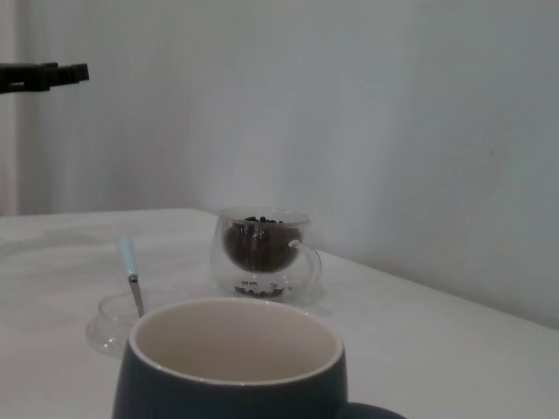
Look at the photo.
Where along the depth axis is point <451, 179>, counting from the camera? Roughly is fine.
56 cm

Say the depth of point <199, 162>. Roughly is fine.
89 cm

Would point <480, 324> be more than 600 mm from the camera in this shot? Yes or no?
no

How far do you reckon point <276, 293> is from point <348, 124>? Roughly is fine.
26 cm

